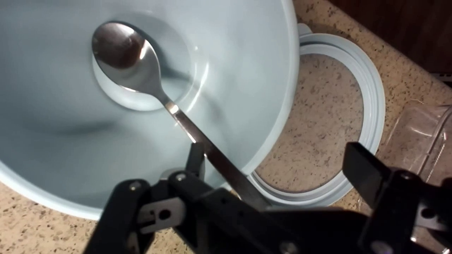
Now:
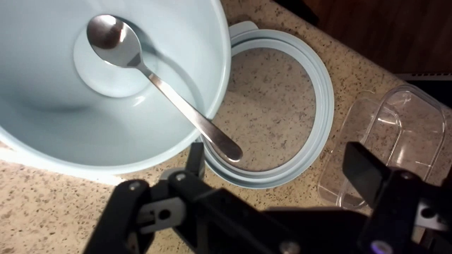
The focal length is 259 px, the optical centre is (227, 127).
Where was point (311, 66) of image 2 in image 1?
[363, 75]
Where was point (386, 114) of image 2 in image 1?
[431, 125]
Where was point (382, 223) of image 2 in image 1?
on the gripper
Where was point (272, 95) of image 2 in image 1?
[319, 107]
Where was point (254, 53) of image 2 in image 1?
[302, 60]
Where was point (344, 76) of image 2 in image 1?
[393, 84]
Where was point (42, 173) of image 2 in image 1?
hidden
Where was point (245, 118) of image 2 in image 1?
[289, 134]
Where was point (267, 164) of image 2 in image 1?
[308, 184]
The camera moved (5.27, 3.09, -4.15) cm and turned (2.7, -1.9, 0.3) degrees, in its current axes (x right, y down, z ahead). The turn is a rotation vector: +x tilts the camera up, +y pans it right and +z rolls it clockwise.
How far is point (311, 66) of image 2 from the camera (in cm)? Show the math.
Match in image 1: (363, 75)
Lens distortion: small
With the camera's turn undone = (363, 75) rotated by (-2.7, 1.9, -0.3) degrees = (373, 86)
Parallax in x = 373 - 311 = 62 px
Pixels from centre = 373 - 227 = 146 px
Depth = (focal length * move right - pixels from centre * move ahead) / parallax = (259 * 5.27 - 146 * (-4.15)) / 62 = (1364.93 - (-605.9)) / 62 = 1970.83 / 62 = 31.8 cm
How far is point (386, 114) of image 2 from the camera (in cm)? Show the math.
Match in image 1: (431, 125)
Lens distortion: small
With the camera's turn undone = (431, 125) rotated by (-2.7, 1.9, -0.3) degrees = (445, 136)
Parallax in x = 445 - 386 = 59 px
Pixels from centre = 445 - 227 = 218 px
Depth = (focal length * move right - pixels from centre * move ahead) / parallax = (259 * 5.27 - 218 * (-4.15)) / 59 = (1364.93 - (-904.7)) / 59 = 2269.63 / 59 = 38.5 cm
